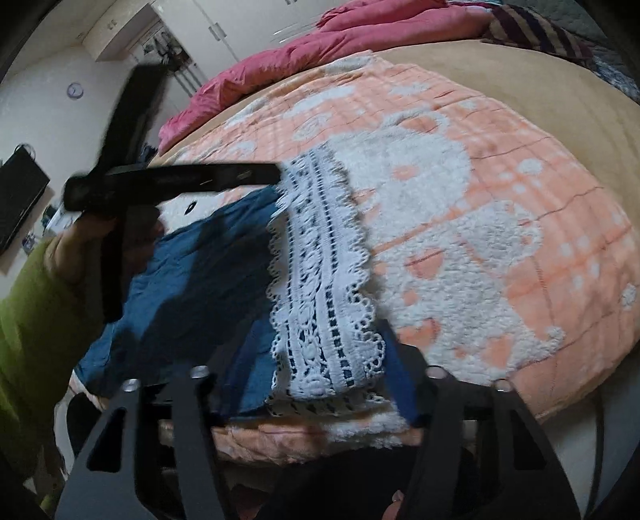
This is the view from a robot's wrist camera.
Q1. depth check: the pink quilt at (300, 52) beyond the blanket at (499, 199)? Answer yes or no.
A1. yes

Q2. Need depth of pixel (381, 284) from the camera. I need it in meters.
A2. Pixel (381, 284) sits about 0.14 m away.

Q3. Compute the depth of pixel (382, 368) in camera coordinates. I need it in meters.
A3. Roughly 0.09 m.

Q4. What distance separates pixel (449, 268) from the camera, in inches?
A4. Approximately 5 in.

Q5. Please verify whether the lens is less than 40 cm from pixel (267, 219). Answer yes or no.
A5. yes

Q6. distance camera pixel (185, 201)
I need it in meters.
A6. Roughly 0.39 m from the viewpoint.

